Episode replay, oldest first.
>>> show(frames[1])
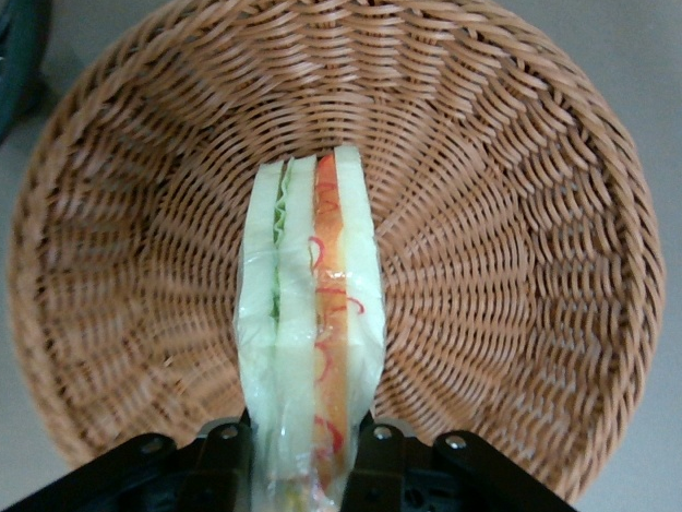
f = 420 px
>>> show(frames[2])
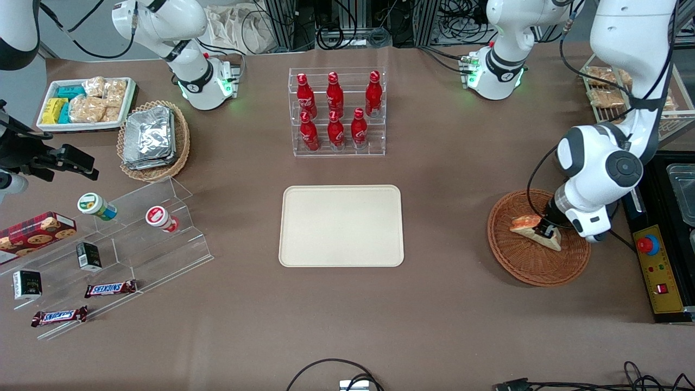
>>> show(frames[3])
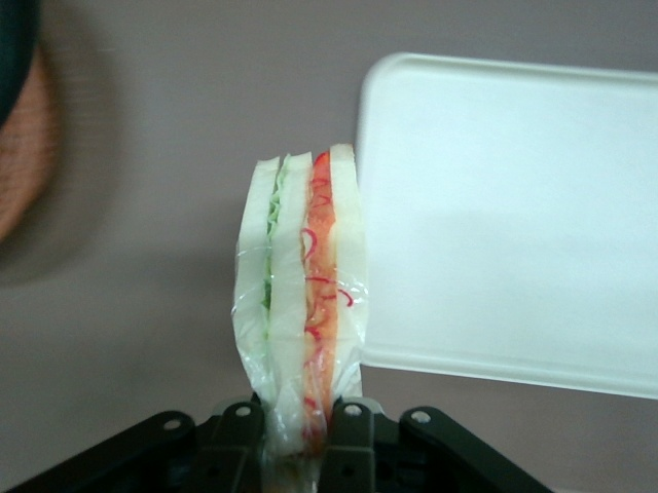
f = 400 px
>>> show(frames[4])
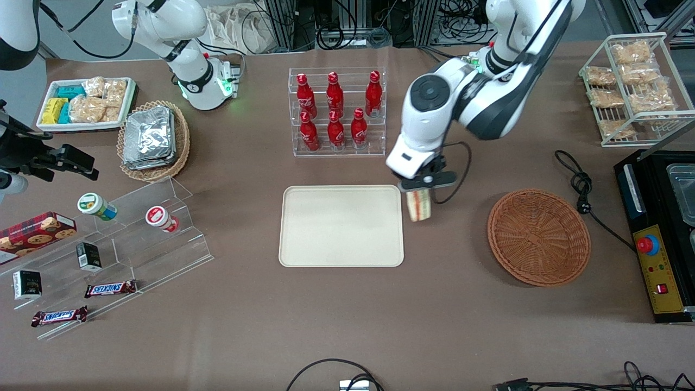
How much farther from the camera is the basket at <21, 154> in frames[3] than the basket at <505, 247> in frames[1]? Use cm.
8.7 cm.
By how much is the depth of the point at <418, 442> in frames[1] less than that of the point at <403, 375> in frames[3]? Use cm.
24.4 cm.
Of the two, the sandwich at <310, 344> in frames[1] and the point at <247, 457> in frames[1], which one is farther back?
The sandwich at <310, 344> in frames[1].
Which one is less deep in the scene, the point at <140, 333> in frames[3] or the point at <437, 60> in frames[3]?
The point at <437, 60> in frames[3].
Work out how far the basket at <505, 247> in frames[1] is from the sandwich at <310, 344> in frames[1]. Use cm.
13.6 cm.
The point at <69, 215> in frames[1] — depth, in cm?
19.4 cm.
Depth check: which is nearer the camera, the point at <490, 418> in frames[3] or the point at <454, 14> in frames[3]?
The point at <454, 14> in frames[3].
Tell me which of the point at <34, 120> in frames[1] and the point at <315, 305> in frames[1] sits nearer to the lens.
The point at <315, 305> in frames[1].
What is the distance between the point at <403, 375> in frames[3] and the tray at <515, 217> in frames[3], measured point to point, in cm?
17.1 cm.
